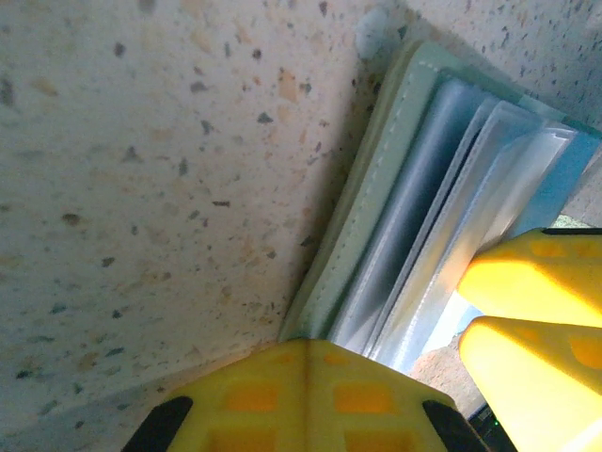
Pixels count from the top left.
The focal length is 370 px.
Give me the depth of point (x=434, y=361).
19.1 centimeters
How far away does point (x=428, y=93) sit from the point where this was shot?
6.7 centimeters
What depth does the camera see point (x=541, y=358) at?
9.0 centimeters
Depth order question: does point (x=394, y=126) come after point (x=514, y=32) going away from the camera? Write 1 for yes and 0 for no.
0
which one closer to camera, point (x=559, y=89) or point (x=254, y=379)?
Point (x=254, y=379)
